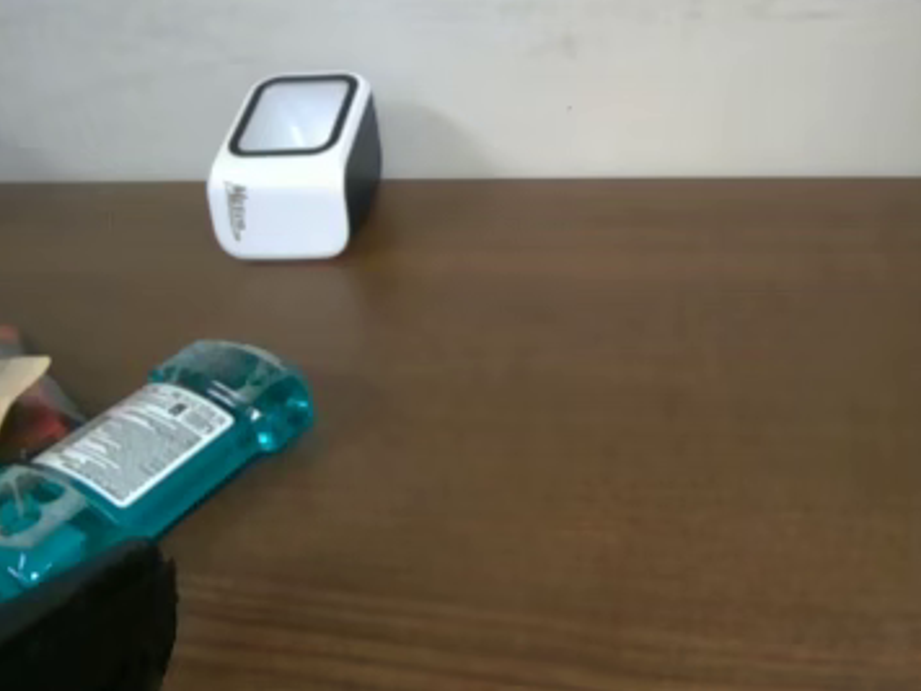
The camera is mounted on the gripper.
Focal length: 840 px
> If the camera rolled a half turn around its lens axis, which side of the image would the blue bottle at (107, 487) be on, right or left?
Right
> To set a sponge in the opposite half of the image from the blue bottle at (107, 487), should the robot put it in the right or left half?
Right
